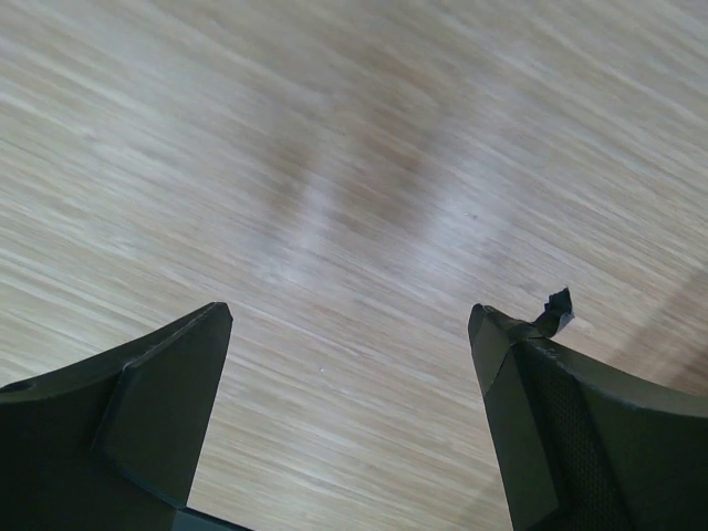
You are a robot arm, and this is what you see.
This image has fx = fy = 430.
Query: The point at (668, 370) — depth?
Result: About 24.8 centimetres
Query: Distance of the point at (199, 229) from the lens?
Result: About 22.1 centimetres
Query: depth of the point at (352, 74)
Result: About 19.3 centimetres
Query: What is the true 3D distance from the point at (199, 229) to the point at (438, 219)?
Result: About 12.1 centimetres
